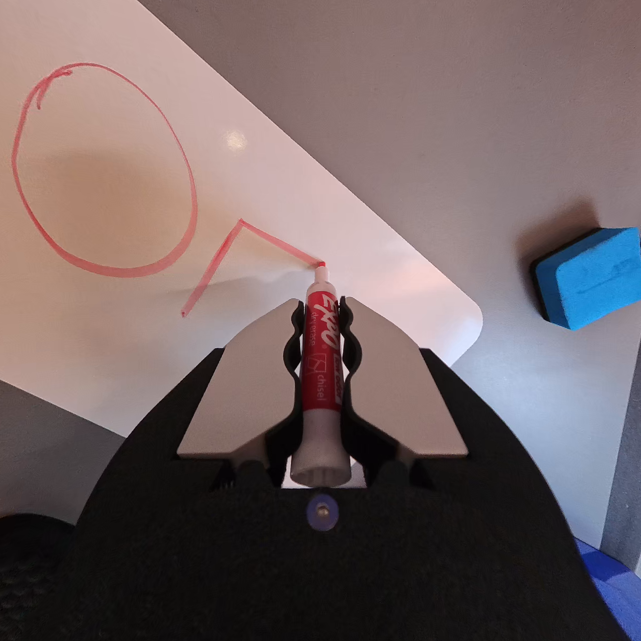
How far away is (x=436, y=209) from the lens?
0.541 feet

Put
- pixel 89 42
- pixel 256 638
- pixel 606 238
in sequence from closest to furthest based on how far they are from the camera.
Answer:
pixel 256 638
pixel 89 42
pixel 606 238

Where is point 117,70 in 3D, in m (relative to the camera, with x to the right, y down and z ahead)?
(-0.099, -0.122, 0.135)

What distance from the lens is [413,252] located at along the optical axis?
17.3 cm

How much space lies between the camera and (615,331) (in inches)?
7.87

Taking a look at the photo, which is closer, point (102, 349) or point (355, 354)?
point (355, 354)

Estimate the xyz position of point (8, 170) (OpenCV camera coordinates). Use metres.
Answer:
(-0.163, -0.079, 0.146)

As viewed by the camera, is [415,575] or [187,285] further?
[187,285]

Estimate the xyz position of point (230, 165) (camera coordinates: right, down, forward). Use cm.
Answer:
(-4.9, -8.5, 15.1)

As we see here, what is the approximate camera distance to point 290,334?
0.331 feet

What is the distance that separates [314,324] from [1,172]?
7.27 inches

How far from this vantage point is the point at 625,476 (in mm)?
252

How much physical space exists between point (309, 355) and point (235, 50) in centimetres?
15.4

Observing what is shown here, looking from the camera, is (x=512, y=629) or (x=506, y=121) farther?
(x=506, y=121)

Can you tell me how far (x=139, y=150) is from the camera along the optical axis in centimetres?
14.6

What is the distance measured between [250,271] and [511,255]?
168 millimetres

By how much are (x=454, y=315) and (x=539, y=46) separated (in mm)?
148

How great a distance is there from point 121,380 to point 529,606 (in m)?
0.224

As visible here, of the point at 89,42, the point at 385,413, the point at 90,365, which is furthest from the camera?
the point at 90,365

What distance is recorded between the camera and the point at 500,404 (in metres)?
0.216

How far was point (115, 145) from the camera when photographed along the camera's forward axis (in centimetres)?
14.5

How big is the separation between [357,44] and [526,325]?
19.9cm

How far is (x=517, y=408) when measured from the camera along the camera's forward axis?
218 mm
